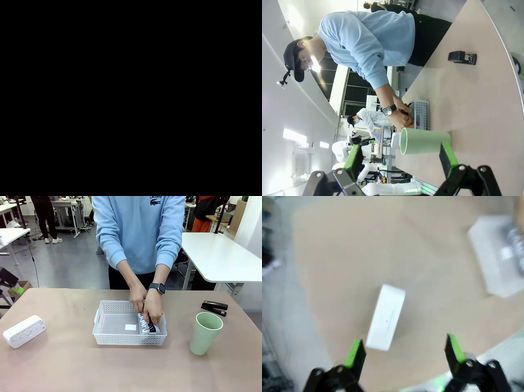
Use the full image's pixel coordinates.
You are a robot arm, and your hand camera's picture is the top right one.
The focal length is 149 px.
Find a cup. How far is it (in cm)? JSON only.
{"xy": [423, 140], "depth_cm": 43.0}
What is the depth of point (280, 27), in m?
1.627
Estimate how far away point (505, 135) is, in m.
0.241
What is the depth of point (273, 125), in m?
1.726
